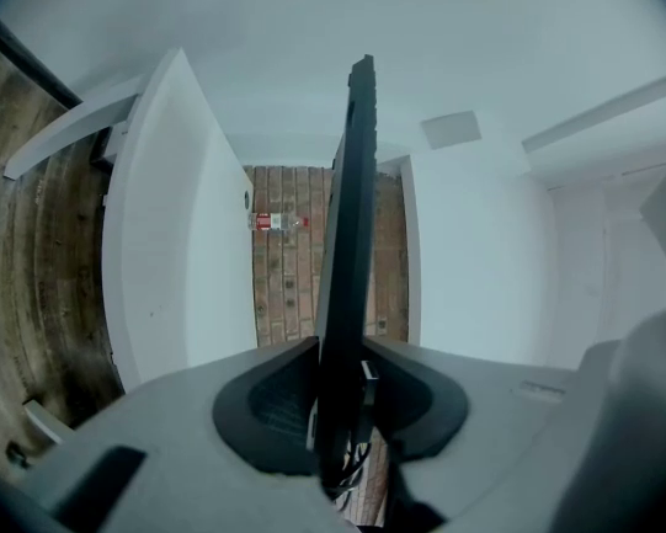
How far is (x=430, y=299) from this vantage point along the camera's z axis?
0.765 m

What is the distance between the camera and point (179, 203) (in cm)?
25.8

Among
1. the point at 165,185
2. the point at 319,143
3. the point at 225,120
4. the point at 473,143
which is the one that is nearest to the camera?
the point at 165,185

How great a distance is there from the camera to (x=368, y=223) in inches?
3.67

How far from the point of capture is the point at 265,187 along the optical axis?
734mm

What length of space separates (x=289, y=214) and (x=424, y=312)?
696 mm

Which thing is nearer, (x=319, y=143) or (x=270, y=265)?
(x=319, y=143)

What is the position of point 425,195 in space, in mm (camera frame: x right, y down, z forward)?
(402, -304, 722)

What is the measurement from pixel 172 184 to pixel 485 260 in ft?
3.963

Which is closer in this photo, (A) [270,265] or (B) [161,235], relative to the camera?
(B) [161,235]

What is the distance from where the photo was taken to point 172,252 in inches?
9.95

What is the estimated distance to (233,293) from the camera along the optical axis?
527 mm

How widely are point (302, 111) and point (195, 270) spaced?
577 mm

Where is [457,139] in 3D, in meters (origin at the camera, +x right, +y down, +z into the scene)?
(0.529, -0.522, 0.593)

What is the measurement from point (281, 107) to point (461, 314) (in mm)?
1142

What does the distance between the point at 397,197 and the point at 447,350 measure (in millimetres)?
805

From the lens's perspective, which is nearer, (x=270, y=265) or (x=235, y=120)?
(x=235, y=120)

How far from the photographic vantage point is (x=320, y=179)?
30.82 inches

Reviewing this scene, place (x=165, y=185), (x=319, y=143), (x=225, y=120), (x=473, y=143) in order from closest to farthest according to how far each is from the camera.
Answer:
(x=165, y=185) < (x=225, y=120) < (x=319, y=143) < (x=473, y=143)

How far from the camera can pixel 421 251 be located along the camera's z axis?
739 mm

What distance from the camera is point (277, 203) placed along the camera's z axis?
0.750 m

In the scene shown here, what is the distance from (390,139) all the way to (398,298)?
0.725m

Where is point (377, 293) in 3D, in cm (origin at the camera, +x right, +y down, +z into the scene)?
(21.2, 13.1, 87.8)
